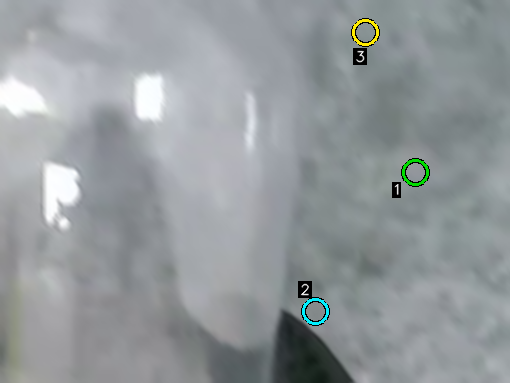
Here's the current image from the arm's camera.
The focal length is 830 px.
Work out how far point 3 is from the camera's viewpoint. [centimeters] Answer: Looks like 10.8 centimeters.
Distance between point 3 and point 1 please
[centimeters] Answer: It's about 2.1 centimeters.
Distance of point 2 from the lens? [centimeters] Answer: Roughly 12.1 centimeters.
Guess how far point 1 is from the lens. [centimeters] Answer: The depth is 11.6 centimeters.
